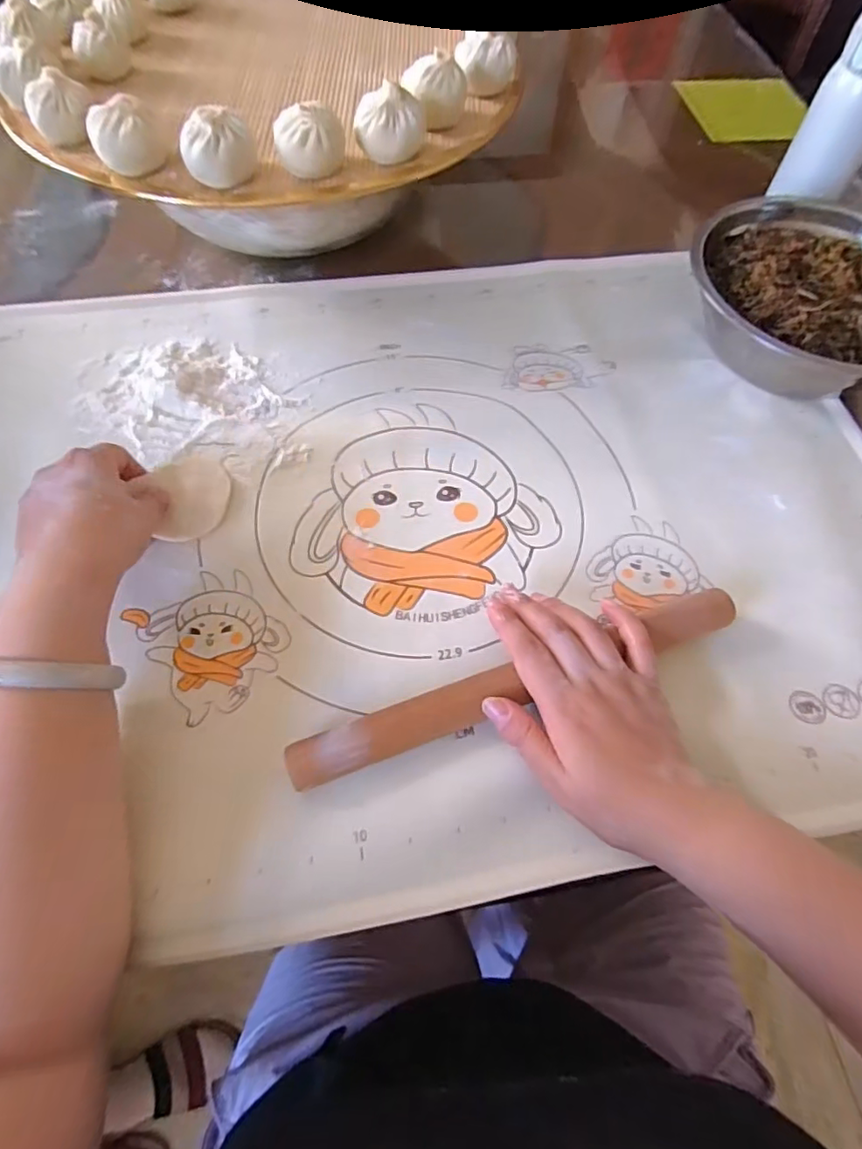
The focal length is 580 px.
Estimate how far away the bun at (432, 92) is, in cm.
40.4
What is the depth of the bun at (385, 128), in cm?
38.1
